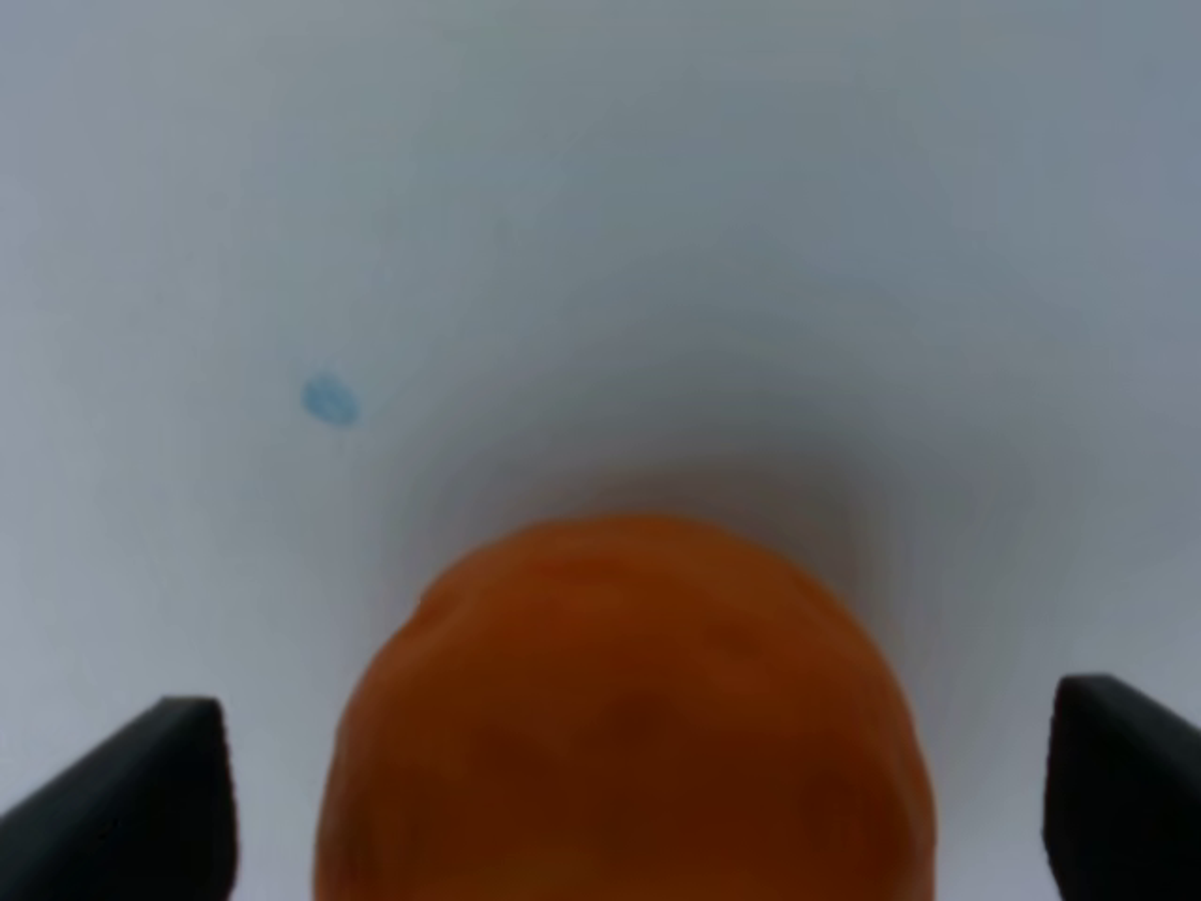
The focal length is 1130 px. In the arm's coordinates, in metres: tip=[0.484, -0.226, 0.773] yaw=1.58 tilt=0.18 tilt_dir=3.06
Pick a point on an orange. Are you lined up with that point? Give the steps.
Orange: at (593, 749)
Going straight down, the gripper lands at: (641, 747)
Offset right in the image: about -0.005 m
Offset up in the image: about 0.003 m
Image right, in the arm's axes = (cos(yaw), sin(yaw)) = (cos(1.58), sin(1.58)) = (-0.009, 1.000)
Image up, in the arm's axes = (-sin(yaw), cos(yaw)) = (-1.000, -0.009)
Move = offset right * image right + offset up * image up = -0.005 * (-0.009, 1.000) + 0.003 * (-1.000, -0.009) = (-0.003, -0.005) m
New position = tip + move = (0.484, -0.226) + (-0.003, -0.005) = (0.481, -0.231) m
Length of the move = sqrt((-0.003)^2 + (-0.005)^2) = 0.006 m
Lined up (within 0.02 m)? 0.006 < 0.02, so yes
